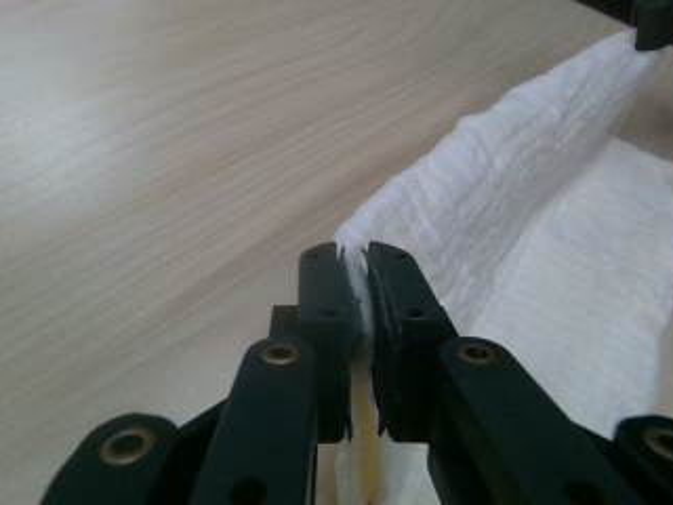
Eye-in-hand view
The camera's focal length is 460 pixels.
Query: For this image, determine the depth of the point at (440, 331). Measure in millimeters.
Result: Maybe 79 mm.
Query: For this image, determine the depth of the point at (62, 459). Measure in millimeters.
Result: Maybe 122 mm.
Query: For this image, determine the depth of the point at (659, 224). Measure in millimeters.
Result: Maybe 256 mm.
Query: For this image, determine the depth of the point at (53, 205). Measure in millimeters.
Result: Maybe 174 mm.
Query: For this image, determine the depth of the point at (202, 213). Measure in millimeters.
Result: Maybe 189 mm.
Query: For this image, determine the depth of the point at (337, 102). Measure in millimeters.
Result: Maybe 268 mm.
